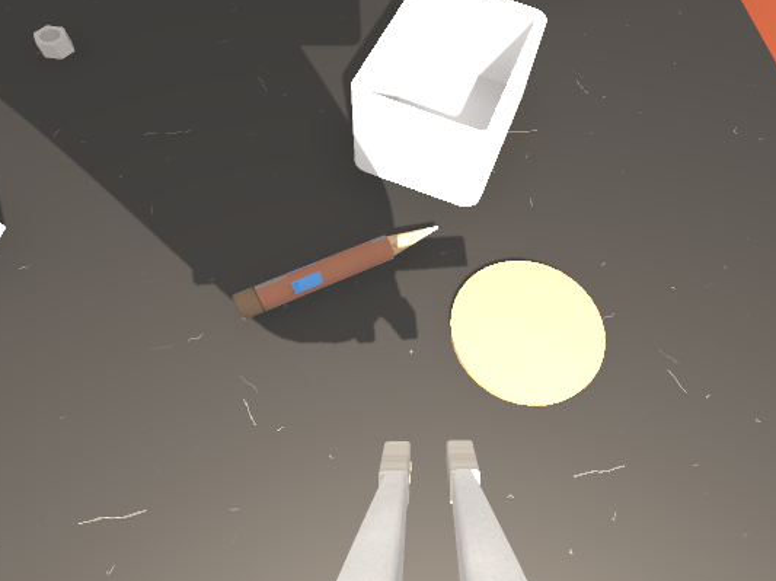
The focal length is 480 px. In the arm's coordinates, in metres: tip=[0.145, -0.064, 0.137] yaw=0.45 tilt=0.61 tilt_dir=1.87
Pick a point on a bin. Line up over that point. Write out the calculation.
Bin: at (449, 79)
Spot straight below the gripper: (411, 484)
Error right in the image ≈ 0.028 m
Error up in the image ≈ 0.293 m
Image right, in the arm's axes = (cos(yaw), sin(yaw)) = (cos(0.45), sin(0.45)) = (0.900, 0.435)
Image up, in the arm's axes = (-sin(yaw), cos(yaw)) = (-0.435, 0.900)
Move = error right · image right + error up · image up = 0.028 · (0.900, 0.435) + 0.293 · (-0.435, 0.900) = (-0.102, 0.276) m
New position = tip + move = (0.145, -0.064) + (-0.102, 0.276) = (0.043, 0.212) m
Distance to move = √((-0.102)² + 0.276²) = 0.294 m
Lined up before the move (within 0.02 m)? 0.294 ≥ 0.02, so no
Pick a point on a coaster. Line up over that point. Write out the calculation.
Coaster: at (527, 332)
Spot straight below the gripper: (411, 484)
Error right in the image ≈ 0.068 m
Error up in the image ≈ 0.085 m
Image right, in the arm's axes = (cos(yaw), sin(yaw)) = (cos(0.45), sin(0.45)) = (0.900, 0.435)
Image up, in the arm's axes = (-sin(yaw), cos(yaw)) = (-0.435, 0.900)
Move = error right · image right + error up · image up = 0.068 · (0.900, 0.435) + 0.085 · (-0.435, 0.900) = (0.024, 0.106) m
New position = tip + move = (0.145, -0.064) + (0.024, 0.106) = (0.169, 0.042) m
Distance to move = √(0.024² + 0.106²) = 0.109 m
Lined up before the move (within 0.02 m)? 0.109 ≥ 0.02, so no
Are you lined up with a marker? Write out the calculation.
Marker: at (323, 273)
Spot straight below the gripper: (411, 484)
Error right in the image ≈ -0.050 m
Error up in the image ≈ 0.114 m
Image right, in the arm's axes = (cos(yaw), sin(yaw)) = (cos(0.45), sin(0.45)) = (0.900, 0.435)
Image up, in the arm's axes = (-sin(yaw), cos(yaw)) = (-0.435, 0.900)
Move = error right · image right + error up · image up = -0.050 · (0.900, 0.435) + 0.114 · (-0.435, 0.900) = (-0.095, 0.081) m
New position = tip + move = (0.145, -0.064) + (-0.095, 0.081) = (0.050, 0.017) m
Distance to move = √((-0.095)² + 0.081²) = 0.125 m
Lined up (within 0.02 m)? 0.125 ≥ 0.02, so no
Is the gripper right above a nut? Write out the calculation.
Nut: at (54, 42)
Spot straight below the gripper: (411, 484)
Error right in the image ≈ -0.245 m
Error up in the image ≈ 0.291 m
Image right, in the arm's axes = (cos(yaw), sin(yaw)) = (cos(0.45), sin(0.45)) = (0.900, 0.435)
Image up, in the arm's axes = (-sin(yaw), cos(yaw)) = (-0.435, 0.900)
Move = error right · image right + error up · image up = -0.245 · (0.900, 0.435) + 0.291 · (-0.435, 0.900) = (-0.347, 0.155) m
New position = tip + move = (0.145, -0.064) + (-0.347, 0.155) = (-0.202, 0.091) m
Distance to move = √((-0.347)² + 0.155²) = 0.380 m
Lined up (within 0.02 m)? 0.380 ≥ 0.02, so no
